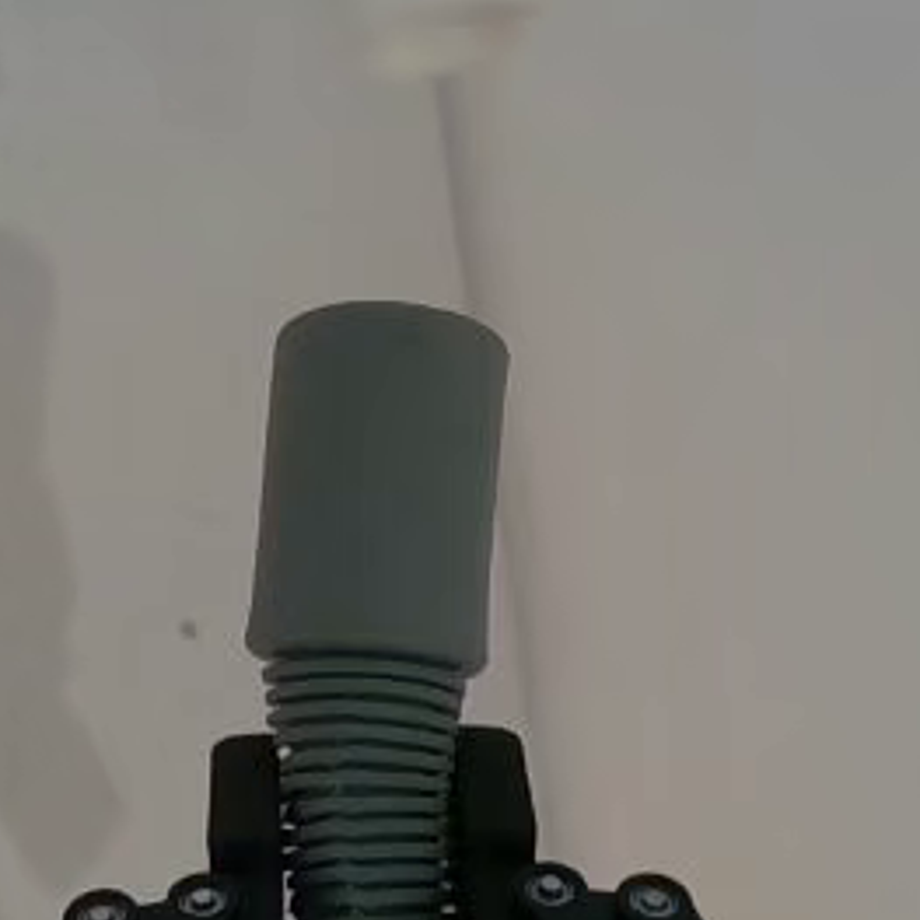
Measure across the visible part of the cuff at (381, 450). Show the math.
Physical size ≈ 4.3 cm
Endpoints: (365, 651), (394, 302)
Size in pixels = √((394 - 365)² + (651 - 302)²) = 350 px
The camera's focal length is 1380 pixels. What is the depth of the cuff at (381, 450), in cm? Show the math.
Distance = focal length × physical size / size in pixels = 1380 × 4.3 / 350 = 17.0 cm
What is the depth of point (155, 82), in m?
0.318
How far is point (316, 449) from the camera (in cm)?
16.6
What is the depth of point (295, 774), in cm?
16.6
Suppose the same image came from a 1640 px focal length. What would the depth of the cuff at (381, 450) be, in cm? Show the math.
Distance = focal length × physical size / size in pixels = 1640 × 4.3 / 350 = 20.1 cm
